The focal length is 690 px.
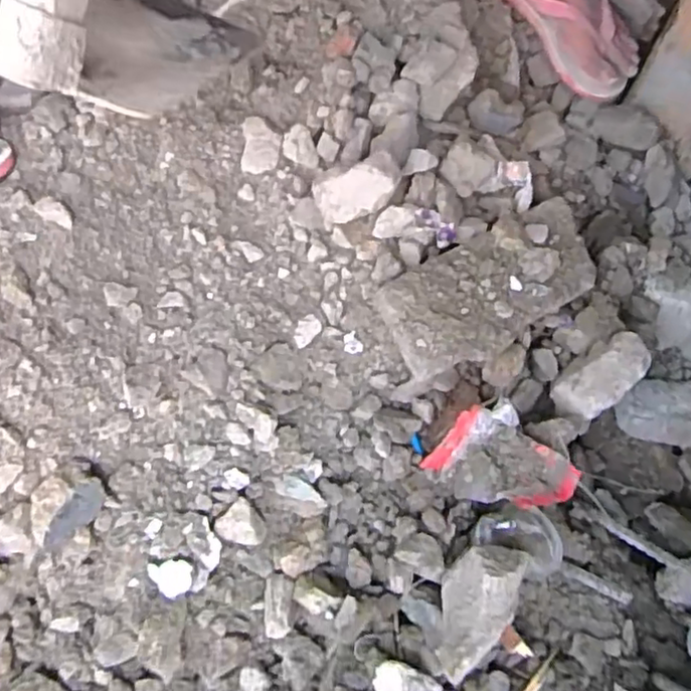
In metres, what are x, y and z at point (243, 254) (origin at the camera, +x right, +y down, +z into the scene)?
(-0.106, -0.094, 0.709)

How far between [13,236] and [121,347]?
14.3 centimetres

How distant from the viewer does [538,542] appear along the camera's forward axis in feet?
2.119

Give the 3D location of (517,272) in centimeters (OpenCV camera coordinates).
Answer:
(16.5, -7.1, 66.2)

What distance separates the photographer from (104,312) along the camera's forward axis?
659mm

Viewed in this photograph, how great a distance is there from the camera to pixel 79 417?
644 millimetres

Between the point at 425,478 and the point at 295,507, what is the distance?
132mm

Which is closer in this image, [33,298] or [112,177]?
[33,298]

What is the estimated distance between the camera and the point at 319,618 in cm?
64.9

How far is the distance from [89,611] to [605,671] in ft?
1.595

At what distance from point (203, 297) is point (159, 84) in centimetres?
21.6

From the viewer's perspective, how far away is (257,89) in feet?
2.428

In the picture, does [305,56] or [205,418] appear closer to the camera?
[205,418]

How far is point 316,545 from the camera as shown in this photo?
664 millimetres

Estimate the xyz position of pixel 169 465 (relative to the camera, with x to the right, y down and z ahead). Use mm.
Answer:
(-167, 113, 649)

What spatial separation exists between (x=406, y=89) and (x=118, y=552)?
21.41 inches

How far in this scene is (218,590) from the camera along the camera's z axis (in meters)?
0.652

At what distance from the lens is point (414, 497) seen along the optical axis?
0.680 metres

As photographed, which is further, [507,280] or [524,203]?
[524,203]

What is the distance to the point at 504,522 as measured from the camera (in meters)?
0.664

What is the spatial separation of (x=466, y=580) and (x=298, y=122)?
0.482 m
